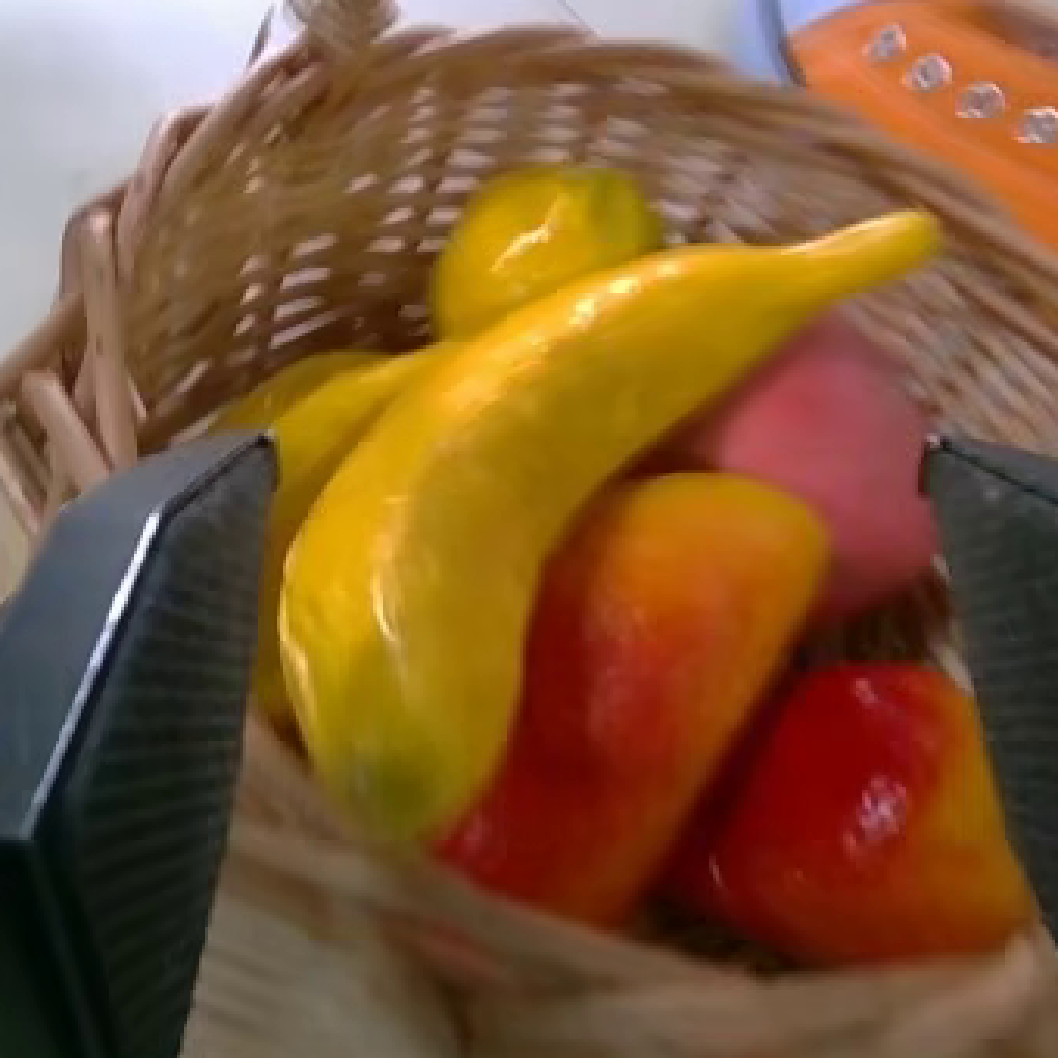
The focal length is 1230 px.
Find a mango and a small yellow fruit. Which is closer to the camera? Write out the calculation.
Mango: at (639, 658), depth ≈ 19.3 cm
Small yellow fruit: at (539, 231), depth ≈ 24.2 cm
Compare the depths: 19.3 < 24.2
Answer: mango
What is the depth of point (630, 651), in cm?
19.3
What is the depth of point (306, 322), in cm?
25.2
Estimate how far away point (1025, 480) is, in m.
0.087
